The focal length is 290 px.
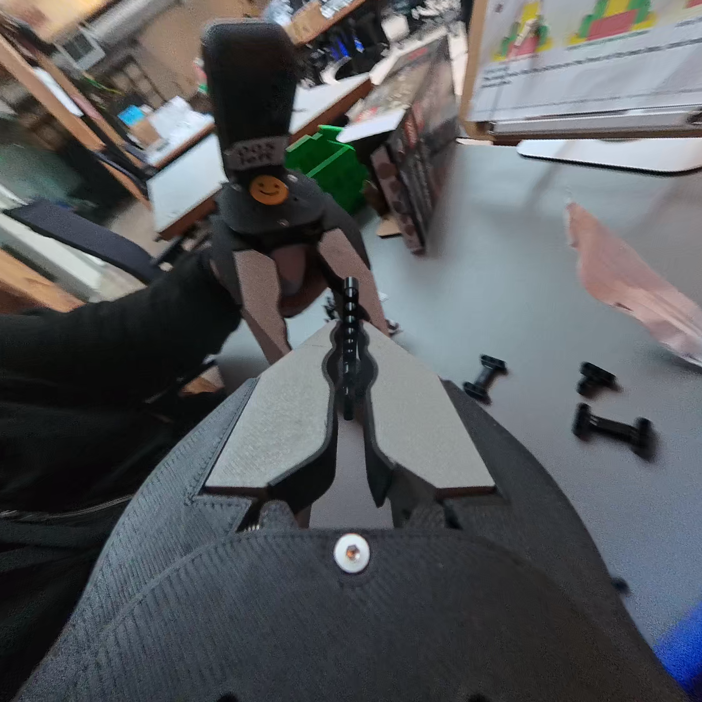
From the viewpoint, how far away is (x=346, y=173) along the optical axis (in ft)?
1.648

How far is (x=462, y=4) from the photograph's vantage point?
180.8cm

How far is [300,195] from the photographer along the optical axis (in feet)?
0.696

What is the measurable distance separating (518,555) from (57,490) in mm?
412

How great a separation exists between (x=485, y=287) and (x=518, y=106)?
22.7 cm

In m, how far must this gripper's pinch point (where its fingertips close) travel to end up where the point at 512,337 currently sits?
0.200

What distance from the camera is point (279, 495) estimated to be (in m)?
0.064

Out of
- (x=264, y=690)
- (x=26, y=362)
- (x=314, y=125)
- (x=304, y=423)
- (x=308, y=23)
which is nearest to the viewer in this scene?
(x=264, y=690)

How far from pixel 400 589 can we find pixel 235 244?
201mm

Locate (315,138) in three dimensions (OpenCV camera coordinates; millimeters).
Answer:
(-75, -449, 622)

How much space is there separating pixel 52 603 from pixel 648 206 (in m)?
0.636

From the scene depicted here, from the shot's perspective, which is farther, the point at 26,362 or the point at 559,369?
the point at 26,362

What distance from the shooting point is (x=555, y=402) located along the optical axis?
23.3 centimetres

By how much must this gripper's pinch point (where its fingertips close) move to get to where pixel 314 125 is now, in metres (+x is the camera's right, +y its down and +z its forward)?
(-0.102, -0.628, 0.685)

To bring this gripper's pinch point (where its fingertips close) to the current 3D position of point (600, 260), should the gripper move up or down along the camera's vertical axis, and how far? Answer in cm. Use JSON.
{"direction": "up", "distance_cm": 5.2}

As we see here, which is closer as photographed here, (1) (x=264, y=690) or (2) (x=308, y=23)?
(1) (x=264, y=690)

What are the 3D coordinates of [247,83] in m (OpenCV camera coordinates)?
(-0.050, -0.128, 0.141)

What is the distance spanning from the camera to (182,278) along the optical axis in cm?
32.4

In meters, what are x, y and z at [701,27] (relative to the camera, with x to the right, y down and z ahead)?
(0.279, -0.257, 0.235)

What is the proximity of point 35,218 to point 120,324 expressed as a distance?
3.714 feet

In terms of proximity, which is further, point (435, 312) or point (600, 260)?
point (435, 312)

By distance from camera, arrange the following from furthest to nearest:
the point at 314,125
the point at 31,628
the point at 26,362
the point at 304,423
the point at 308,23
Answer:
the point at 308,23
the point at 314,125
the point at 26,362
the point at 31,628
the point at 304,423

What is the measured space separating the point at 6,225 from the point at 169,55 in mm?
3874

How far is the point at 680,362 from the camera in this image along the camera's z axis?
0.702ft

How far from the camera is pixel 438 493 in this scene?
63 millimetres

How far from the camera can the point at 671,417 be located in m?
0.198

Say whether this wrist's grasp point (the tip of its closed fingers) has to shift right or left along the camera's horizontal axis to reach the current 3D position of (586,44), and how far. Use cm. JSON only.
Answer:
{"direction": "right", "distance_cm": 23.2}
